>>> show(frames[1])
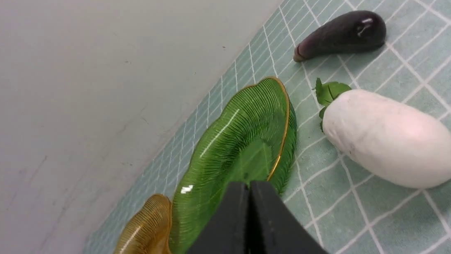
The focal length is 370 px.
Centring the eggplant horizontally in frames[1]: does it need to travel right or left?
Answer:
Left
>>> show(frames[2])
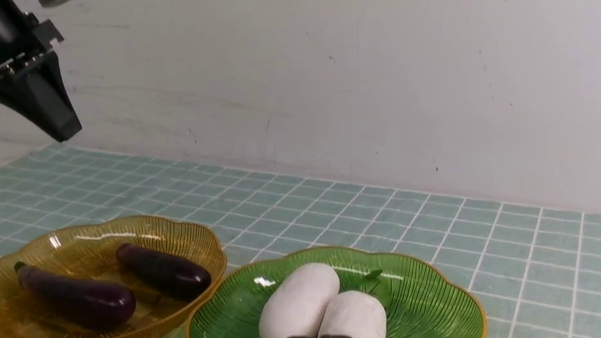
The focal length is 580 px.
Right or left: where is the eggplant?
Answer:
Left
